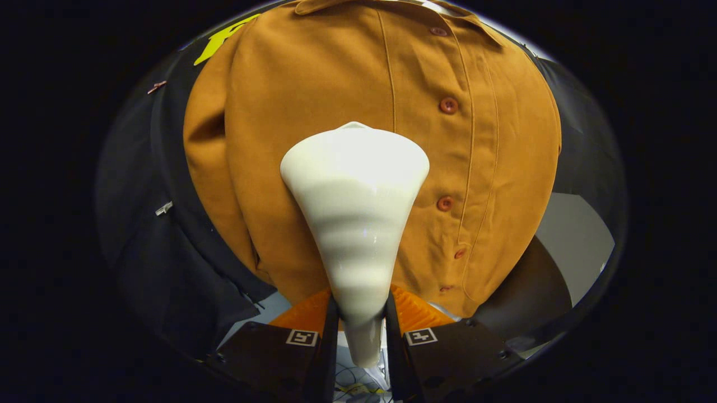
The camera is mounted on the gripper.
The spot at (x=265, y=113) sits 9.3 centimeters from the camera.
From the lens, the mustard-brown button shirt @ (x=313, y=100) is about 9.4 centimeters away.
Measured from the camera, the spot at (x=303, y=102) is 9.4 centimeters away.
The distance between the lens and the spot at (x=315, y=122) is 10.2 centimeters.
